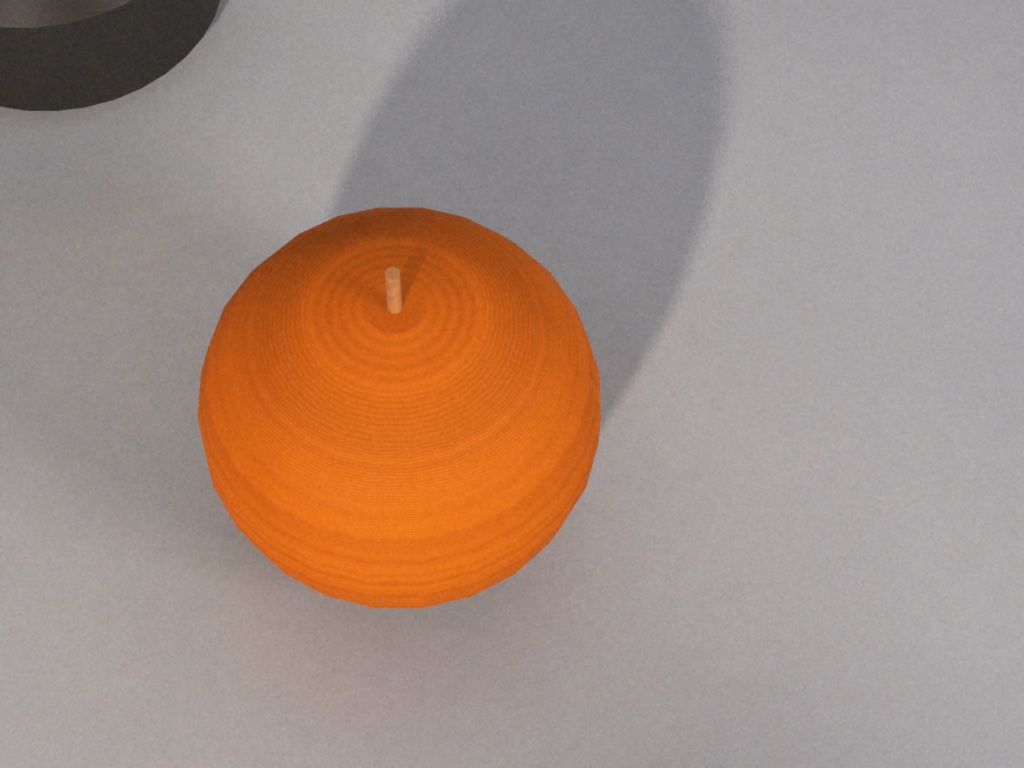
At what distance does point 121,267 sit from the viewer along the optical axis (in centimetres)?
45.9

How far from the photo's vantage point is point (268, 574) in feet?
1.392

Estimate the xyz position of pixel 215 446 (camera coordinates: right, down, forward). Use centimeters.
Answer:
(-5.1, 1.1, 38.8)

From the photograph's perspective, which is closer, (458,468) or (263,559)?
(458,468)

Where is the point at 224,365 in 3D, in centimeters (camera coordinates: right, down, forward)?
(-4.9, -0.3, 38.5)

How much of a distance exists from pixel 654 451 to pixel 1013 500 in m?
0.069

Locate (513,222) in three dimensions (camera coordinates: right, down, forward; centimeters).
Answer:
(0.0, -3.3, 46.6)

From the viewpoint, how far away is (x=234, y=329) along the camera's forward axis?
0.387 meters

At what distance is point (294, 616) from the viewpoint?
420 millimetres

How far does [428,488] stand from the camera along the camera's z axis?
1.222 ft

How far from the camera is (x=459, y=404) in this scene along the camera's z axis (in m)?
0.372

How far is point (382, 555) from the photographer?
0.379 m

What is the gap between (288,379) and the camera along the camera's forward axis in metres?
0.375

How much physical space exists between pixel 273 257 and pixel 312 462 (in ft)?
0.138

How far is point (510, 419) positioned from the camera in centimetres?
37.6

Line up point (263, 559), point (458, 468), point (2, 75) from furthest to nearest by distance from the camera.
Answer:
1. point (2, 75)
2. point (263, 559)
3. point (458, 468)

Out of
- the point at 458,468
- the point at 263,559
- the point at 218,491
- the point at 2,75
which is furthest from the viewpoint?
the point at 2,75

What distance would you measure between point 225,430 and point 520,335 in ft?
0.173

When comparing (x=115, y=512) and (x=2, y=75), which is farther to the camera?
(x=2, y=75)

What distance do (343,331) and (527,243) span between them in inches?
3.78

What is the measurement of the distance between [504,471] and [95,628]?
3.62 inches

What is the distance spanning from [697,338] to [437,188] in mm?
64
